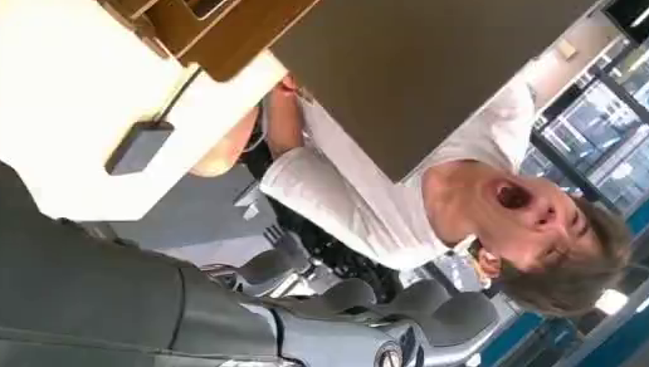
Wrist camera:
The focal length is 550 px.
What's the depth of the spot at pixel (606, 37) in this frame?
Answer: approx. 2.992 m
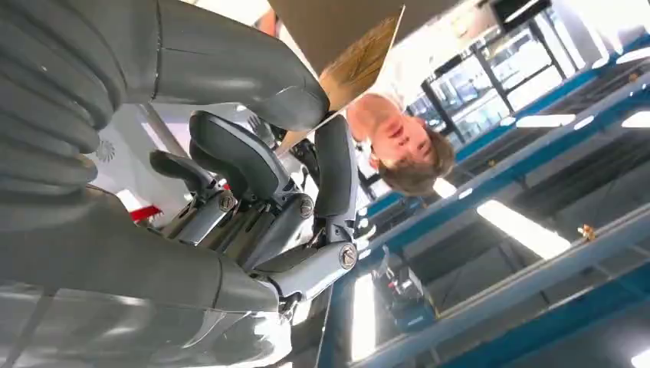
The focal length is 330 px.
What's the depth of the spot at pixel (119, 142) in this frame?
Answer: approx. 1.394 m
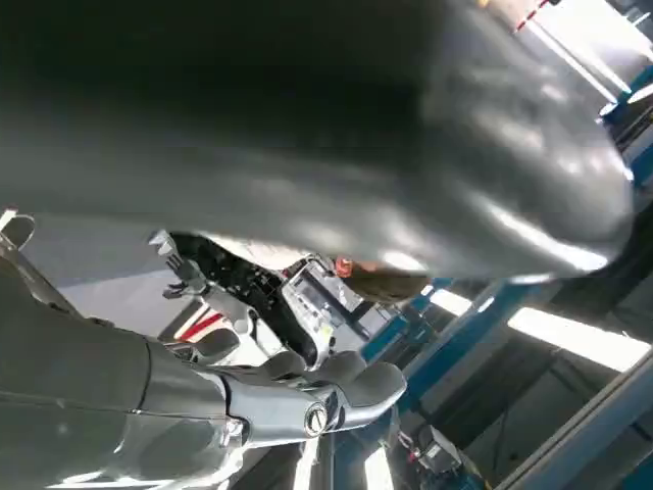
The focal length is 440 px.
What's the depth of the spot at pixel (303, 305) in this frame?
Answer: approx. 2.216 m
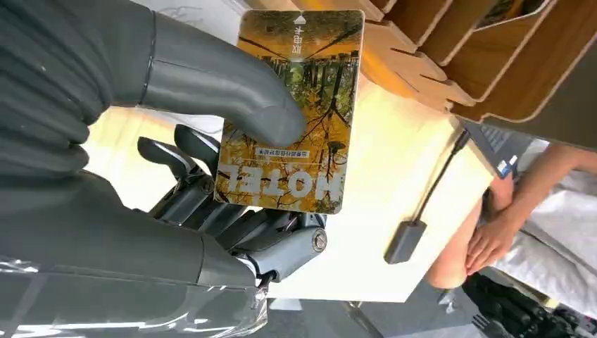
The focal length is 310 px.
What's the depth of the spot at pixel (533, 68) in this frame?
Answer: approx. 0.192 m
